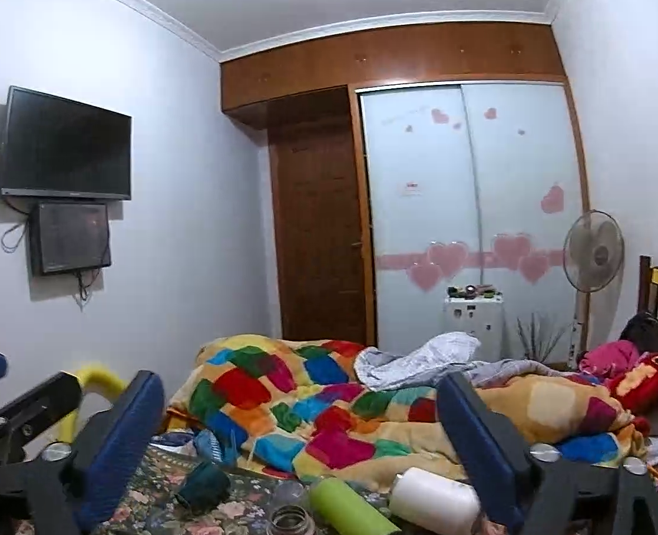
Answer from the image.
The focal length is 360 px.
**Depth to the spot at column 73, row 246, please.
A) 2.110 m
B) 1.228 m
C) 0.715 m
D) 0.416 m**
B

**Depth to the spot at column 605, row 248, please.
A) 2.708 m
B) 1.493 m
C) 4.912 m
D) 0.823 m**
B

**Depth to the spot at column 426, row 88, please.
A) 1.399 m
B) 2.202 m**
B

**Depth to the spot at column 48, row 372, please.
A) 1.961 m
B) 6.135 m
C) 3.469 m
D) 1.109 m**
D

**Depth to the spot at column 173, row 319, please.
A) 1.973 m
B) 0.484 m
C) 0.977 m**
A

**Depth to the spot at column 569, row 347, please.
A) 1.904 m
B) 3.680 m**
A

